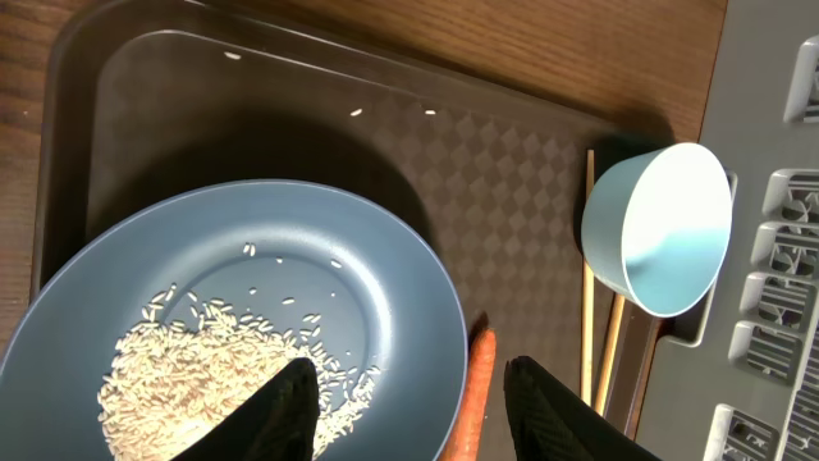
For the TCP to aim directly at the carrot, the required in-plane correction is 3.5 centimeters to the right and 16.9 centimeters down.
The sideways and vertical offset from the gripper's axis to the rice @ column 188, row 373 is 11.4 centimeters to the left and 8.6 centimeters down.
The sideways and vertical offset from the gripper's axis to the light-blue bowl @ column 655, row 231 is 19.5 centimeters to the right and 7.3 centimeters down.
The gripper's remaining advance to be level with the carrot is 11.4 centimeters.
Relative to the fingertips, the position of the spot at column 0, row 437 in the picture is lower.
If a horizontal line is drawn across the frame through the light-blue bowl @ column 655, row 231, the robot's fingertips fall below it.
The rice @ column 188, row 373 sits 16.6 centimeters from the gripper's fingertips.
